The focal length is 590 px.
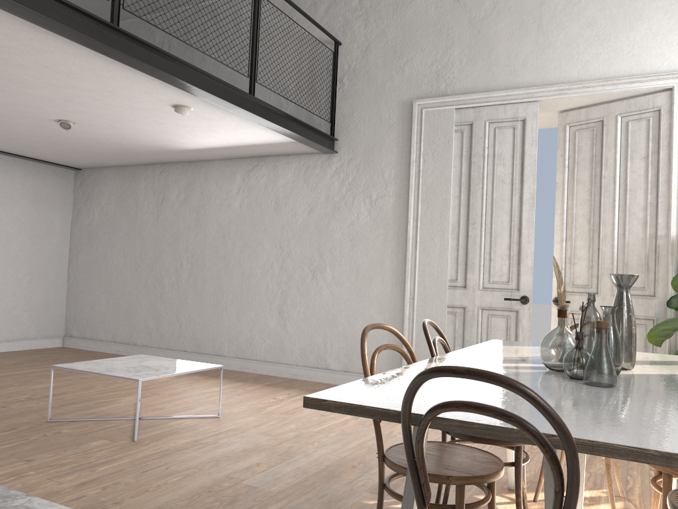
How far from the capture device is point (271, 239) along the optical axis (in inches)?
261

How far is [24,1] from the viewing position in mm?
3151

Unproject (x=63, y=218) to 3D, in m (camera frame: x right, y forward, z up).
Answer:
(-3.79, 8.08, 0.57)

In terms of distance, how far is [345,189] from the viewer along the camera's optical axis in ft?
20.5

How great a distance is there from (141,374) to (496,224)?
341cm

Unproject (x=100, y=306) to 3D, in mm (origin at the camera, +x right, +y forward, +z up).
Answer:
(-3186, 7838, -626)

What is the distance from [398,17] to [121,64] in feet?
10.5

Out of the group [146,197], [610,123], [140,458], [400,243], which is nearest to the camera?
[140,458]

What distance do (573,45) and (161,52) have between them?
11.7ft

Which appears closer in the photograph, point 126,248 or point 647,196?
point 647,196

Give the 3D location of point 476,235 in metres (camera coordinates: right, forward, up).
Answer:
(1.31, 5.59, 0.23)

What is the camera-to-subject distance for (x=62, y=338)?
808 cm

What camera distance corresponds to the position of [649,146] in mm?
5021

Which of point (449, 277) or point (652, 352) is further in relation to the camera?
point (449, 277)

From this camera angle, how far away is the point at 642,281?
5012mm

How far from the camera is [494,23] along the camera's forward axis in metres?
5.60

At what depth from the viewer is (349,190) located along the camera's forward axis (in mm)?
6218

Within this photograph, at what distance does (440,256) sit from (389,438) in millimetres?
2155

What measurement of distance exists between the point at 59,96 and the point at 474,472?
436cm

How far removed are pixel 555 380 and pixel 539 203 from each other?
148 ft

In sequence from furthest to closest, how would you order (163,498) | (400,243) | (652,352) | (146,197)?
1. (146,197)
2. (400,243)
3. (652,352)
4. (163,498)

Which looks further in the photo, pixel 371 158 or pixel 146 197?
pixel 146 197

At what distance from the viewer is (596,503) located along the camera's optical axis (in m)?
3.03
